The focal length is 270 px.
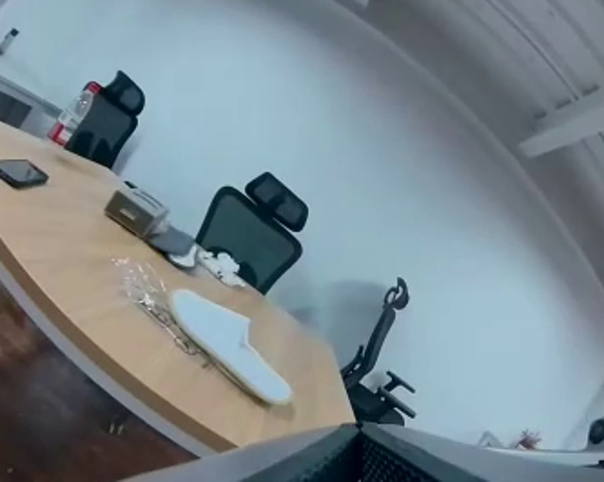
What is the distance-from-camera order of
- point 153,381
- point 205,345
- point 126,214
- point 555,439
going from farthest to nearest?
point 555,439
point 126,214
point 205,345
point 153,381

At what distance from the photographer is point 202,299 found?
479 mm

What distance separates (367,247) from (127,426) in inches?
65.87

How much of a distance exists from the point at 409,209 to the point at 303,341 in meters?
1.397

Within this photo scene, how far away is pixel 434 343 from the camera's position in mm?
1828

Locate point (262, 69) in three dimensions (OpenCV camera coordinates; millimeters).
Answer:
(-313, -1242, 1912)

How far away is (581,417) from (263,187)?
4.156 meters

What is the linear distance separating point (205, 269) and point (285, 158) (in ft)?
4.063

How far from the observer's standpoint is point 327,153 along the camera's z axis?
74.23 inches

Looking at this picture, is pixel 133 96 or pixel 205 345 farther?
pixel 133 96

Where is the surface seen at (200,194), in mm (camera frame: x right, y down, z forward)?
(-688, -322, 1877)

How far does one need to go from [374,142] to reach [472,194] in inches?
33.50

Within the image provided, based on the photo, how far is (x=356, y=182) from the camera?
73.93 inches

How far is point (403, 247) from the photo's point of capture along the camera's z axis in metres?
1.862

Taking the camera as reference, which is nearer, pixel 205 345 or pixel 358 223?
pixel 205 345

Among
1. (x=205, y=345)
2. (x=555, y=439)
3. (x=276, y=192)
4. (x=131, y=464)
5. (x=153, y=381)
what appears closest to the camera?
(x=153, y=381)

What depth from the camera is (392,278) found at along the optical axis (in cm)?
185.2

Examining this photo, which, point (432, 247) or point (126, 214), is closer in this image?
point (126, 214)

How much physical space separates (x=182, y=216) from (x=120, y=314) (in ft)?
5.383

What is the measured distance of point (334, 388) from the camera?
61.0 cm

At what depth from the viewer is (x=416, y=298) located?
1.847m

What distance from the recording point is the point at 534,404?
178.7 cm

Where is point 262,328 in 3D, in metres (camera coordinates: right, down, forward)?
(-0.109, 0.227, 0.695)
